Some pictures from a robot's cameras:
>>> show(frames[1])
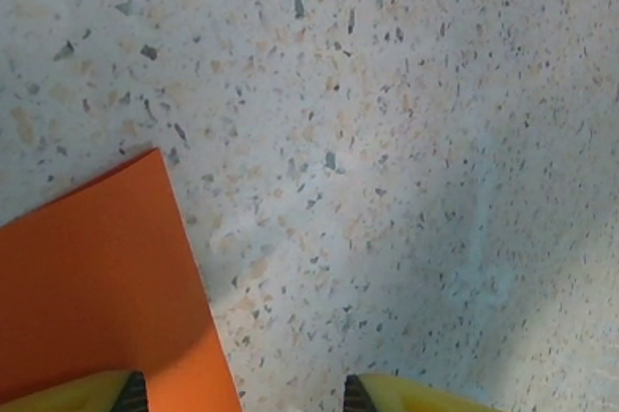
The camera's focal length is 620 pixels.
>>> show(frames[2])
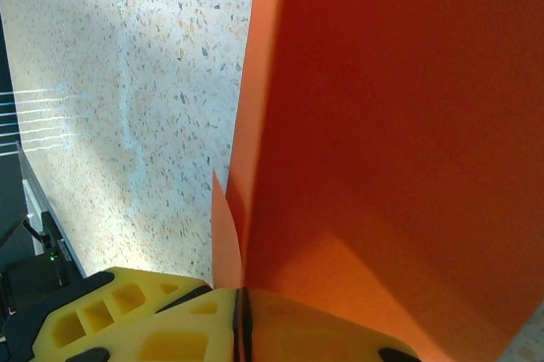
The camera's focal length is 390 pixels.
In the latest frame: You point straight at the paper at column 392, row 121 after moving 3.0 cm to the right and 4.6 cm up.
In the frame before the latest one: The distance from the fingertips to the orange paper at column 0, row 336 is 3.7 cm.
